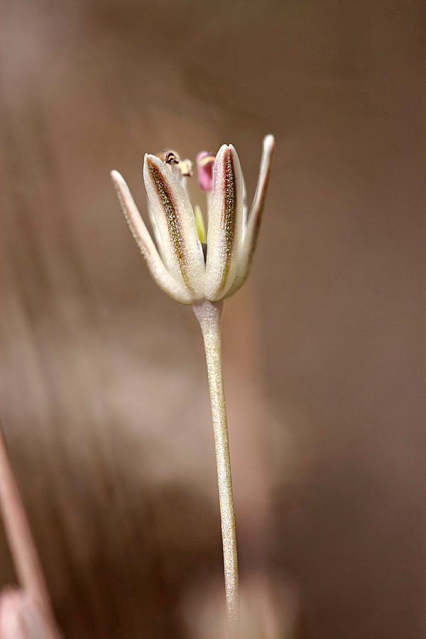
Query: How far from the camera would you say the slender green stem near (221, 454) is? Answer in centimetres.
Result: It's roughly 2.6 centimetres from the lens.
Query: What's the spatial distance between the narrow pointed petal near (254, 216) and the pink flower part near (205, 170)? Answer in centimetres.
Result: It comes to 0.5 centimetres.
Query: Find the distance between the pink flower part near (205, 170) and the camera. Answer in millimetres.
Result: That's 31 millimetres.
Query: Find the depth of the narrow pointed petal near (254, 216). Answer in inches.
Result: 1.1 inches from the camera.
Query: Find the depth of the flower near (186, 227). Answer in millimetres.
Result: About 27 millimetres from the camera.
